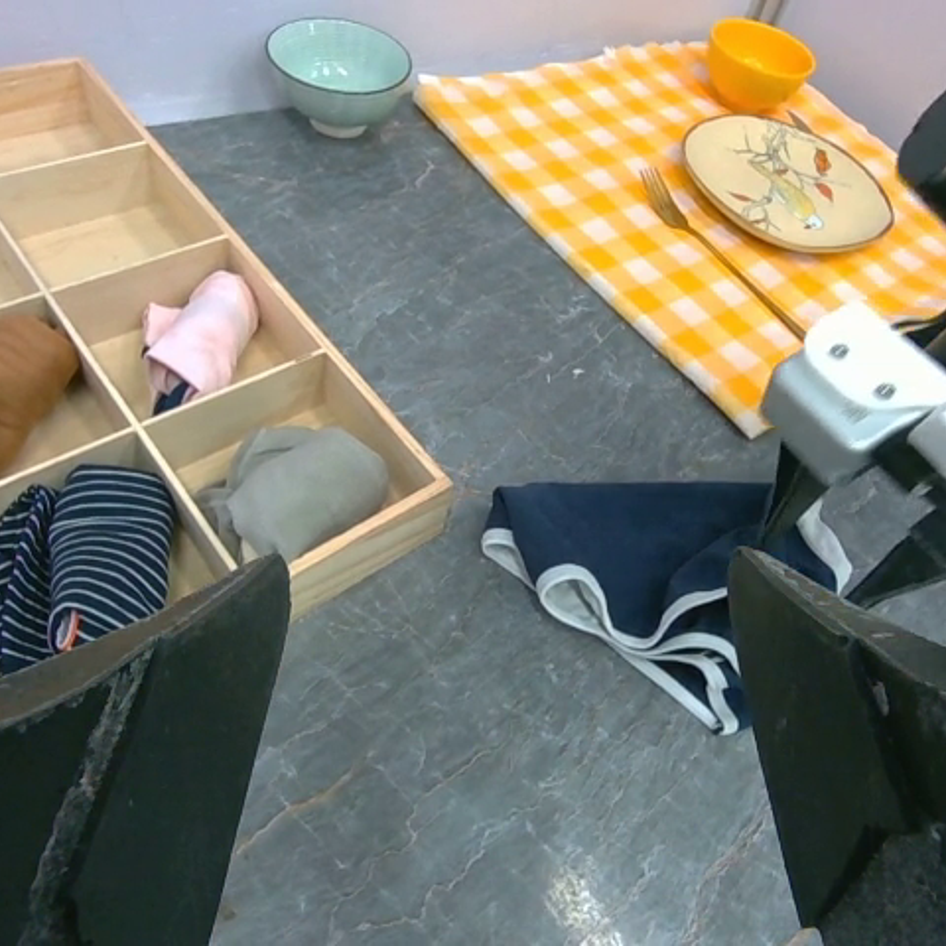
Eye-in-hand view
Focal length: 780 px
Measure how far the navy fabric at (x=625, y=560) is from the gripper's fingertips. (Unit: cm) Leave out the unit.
30.0

